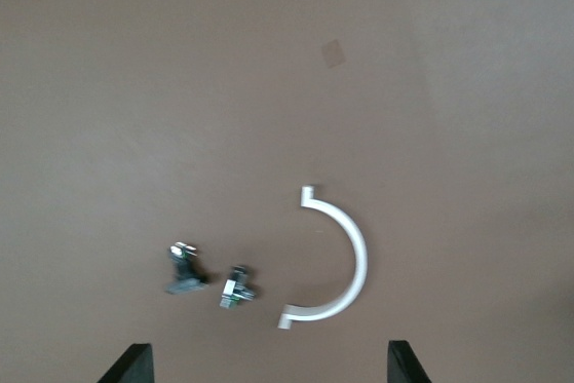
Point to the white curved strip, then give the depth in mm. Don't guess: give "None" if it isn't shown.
360,258, 502mm
